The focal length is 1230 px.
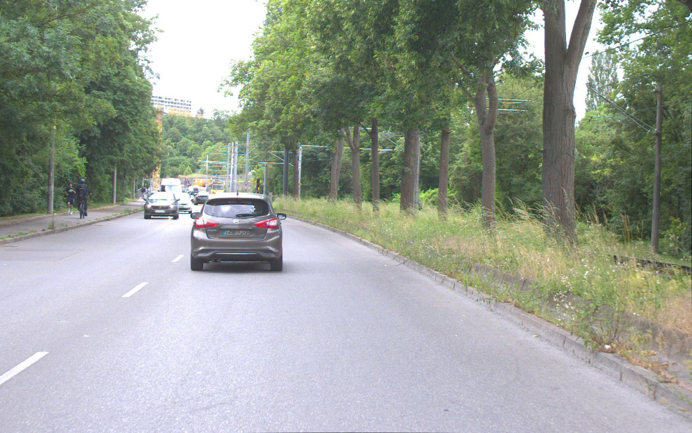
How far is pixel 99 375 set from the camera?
10219 mm

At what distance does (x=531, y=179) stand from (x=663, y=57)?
17.7 meters

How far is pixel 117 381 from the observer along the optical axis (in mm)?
9876

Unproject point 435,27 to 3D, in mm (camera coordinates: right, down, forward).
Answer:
(1716, -3403, 22998)

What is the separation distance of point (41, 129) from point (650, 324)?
39.6 metres

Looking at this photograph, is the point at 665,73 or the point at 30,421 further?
the point at 665,73

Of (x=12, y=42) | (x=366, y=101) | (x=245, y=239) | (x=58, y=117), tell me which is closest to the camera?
(x=245, y=239)

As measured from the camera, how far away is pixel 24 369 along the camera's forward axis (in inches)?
413

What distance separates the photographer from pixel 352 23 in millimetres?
26053

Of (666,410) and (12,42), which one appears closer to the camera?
(666,410)

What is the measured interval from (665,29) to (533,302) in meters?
43.6

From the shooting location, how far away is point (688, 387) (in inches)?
359

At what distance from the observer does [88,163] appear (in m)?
68.9

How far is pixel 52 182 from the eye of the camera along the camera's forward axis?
61.4 m

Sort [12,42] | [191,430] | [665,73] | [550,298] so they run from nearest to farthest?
[191,430], [550,298], [12,42], [665,73]

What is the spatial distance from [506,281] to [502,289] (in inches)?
70.4

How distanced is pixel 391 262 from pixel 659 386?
1798cm

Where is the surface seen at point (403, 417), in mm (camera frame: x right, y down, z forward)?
(405, 1384, 8376)

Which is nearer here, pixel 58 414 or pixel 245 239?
pixel 58 414

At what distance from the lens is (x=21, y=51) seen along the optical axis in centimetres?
3373

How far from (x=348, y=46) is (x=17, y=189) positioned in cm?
3241

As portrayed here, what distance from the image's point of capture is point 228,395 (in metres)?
9.14

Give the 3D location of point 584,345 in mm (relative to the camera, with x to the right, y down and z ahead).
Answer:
(2299, 1265, 11775)
